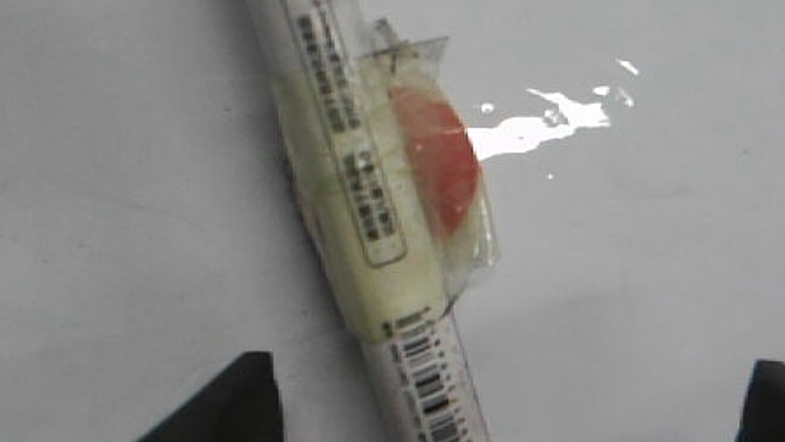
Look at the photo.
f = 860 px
How far to the left or right of where the gripper is pointing is the marker at [358, 188]?
Answer: left: 22mm
How much further along its pointing direction must the tool tip go to reach the level of the marker at [358, 188]?
Answer: roughly 18mm
